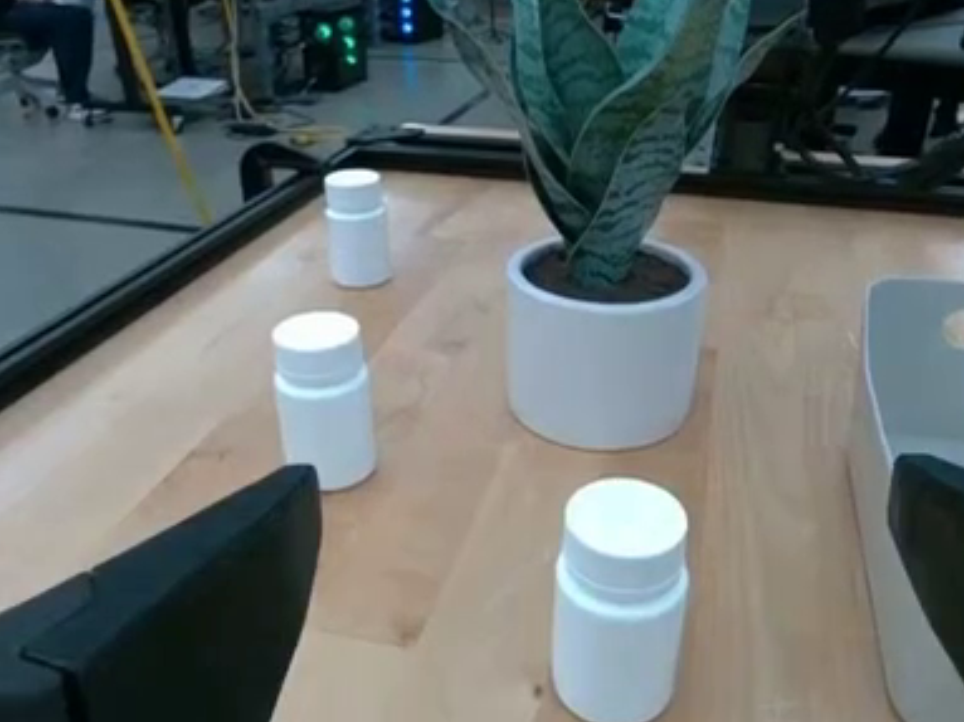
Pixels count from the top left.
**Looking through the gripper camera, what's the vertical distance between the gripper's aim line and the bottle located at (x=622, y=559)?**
Down: 7.9 centimeters.

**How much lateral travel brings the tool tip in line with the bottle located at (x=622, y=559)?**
Right: 1.7 centimeters.

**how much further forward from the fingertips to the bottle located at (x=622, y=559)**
9.6 centimeters.

